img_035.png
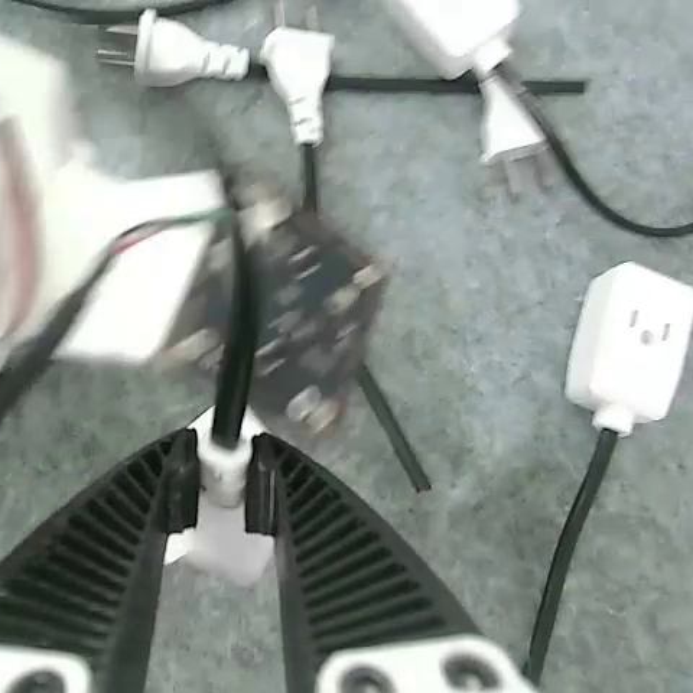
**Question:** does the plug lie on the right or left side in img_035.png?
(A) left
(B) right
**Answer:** (B) right

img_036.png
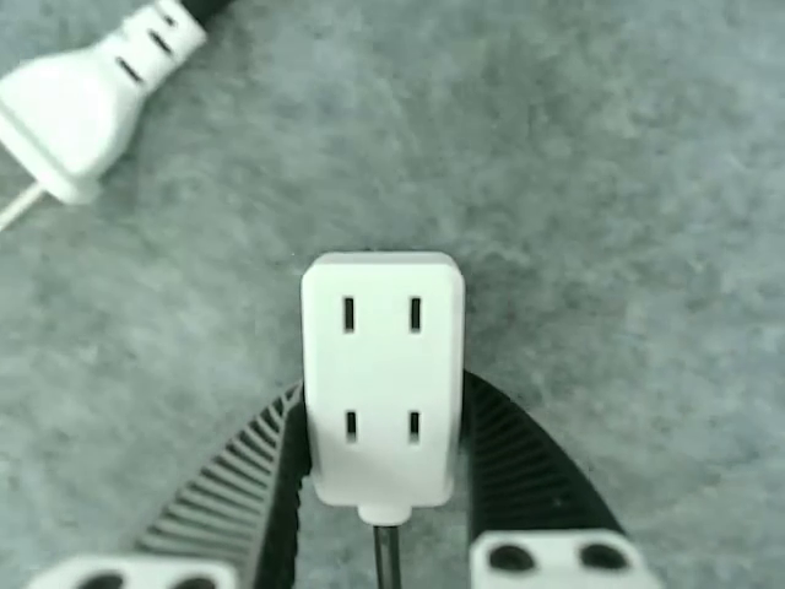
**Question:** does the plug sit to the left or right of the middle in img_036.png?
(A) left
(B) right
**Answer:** (A) left

